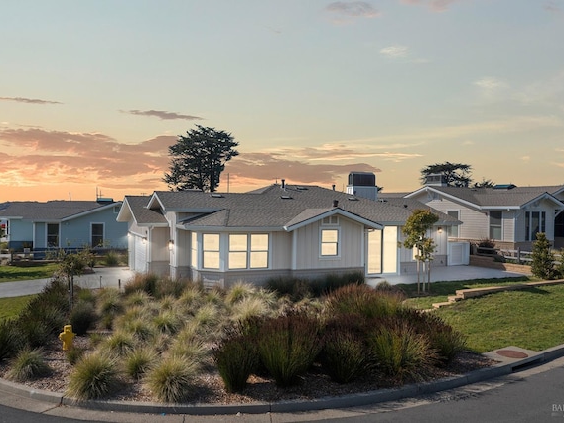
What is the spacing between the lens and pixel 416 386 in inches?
337

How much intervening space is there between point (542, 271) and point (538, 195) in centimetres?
1211

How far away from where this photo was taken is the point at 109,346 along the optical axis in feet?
33.7

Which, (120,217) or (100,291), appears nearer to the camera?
(100,291)

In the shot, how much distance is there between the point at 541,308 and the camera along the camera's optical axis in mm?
15428

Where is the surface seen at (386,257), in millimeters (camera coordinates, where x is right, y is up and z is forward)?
(5990, -2647, 26990)

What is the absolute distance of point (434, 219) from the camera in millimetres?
20678

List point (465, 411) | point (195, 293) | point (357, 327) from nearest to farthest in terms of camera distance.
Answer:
point (465, 411) < point (357, 327) < point (195, 293)

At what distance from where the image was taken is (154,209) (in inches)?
999

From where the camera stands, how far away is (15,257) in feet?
104

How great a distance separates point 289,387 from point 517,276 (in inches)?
809

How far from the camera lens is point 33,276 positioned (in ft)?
84.5

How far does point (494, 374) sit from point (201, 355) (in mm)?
5952

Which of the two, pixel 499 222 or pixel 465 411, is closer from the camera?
pixel 465 411

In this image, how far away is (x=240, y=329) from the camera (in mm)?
9893

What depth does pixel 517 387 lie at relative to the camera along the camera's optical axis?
8.91m

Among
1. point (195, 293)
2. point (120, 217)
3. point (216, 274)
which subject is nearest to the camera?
point (195, 293)

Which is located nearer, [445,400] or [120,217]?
[445,400]

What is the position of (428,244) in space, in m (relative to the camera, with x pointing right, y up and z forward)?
(6.20, -1.41, 20.01)

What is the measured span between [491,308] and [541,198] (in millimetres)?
21859

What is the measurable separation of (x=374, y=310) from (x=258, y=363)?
13.6 ft

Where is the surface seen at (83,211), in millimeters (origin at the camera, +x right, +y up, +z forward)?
(-15587, 36, 36392)

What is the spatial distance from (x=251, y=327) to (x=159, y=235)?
49.3ft
